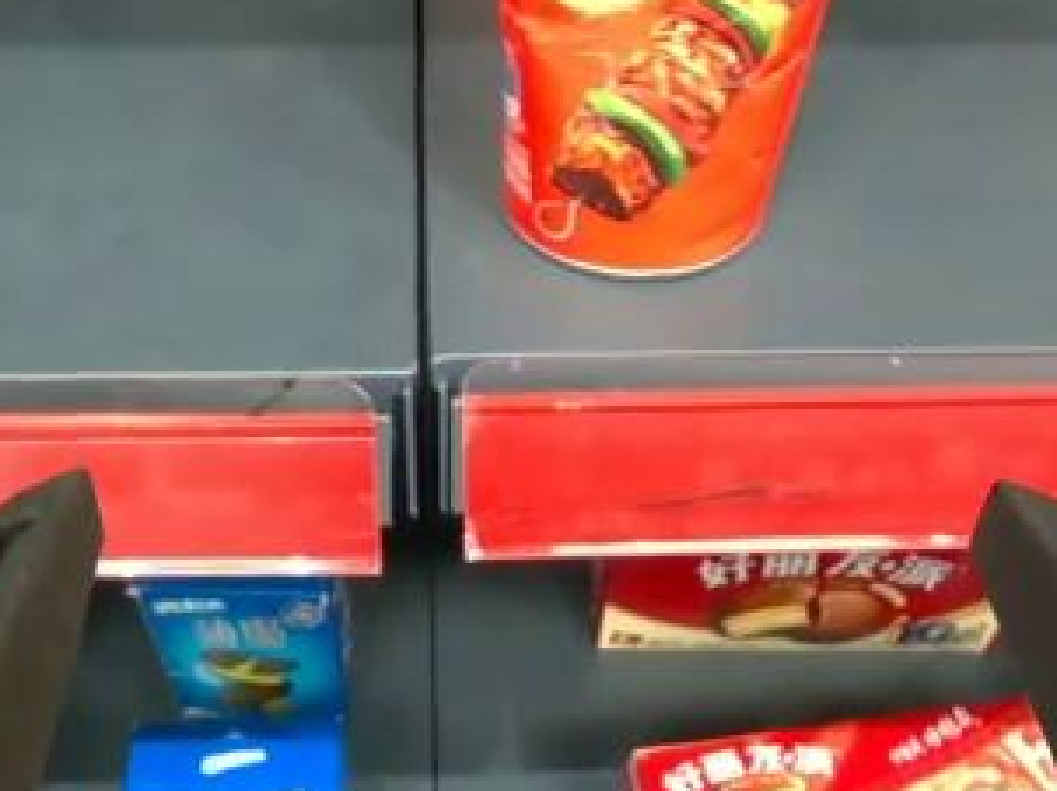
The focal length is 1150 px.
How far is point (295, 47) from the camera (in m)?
0.346
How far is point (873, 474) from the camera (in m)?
0.293
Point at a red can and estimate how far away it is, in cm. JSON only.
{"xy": [663, 96], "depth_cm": 27.2}
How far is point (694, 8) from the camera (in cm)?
25.9
